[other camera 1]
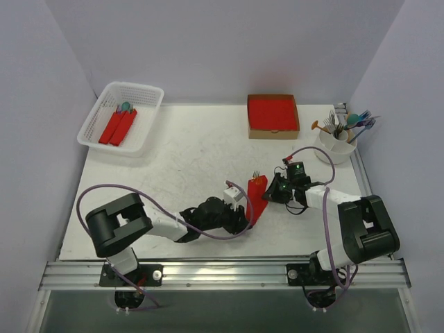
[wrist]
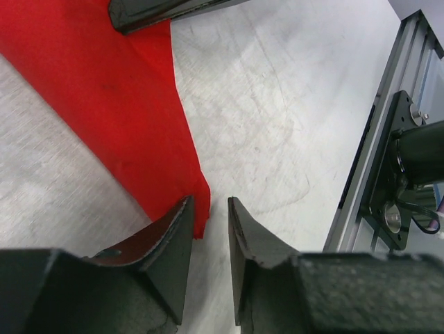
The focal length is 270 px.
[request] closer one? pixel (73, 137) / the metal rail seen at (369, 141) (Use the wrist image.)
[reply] pixel (73, 137)
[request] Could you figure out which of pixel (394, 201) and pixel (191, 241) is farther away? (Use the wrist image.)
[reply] pixel (394, 201)
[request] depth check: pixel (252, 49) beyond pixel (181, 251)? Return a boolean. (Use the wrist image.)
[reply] True
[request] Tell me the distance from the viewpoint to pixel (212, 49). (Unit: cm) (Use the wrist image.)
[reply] 19.3
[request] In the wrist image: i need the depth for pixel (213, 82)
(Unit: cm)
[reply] 18.8
